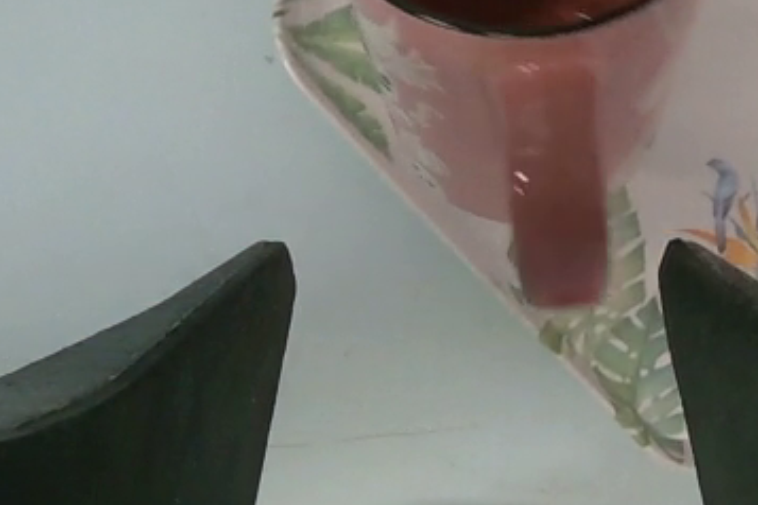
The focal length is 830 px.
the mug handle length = 2 inches
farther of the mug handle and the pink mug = the pink mug
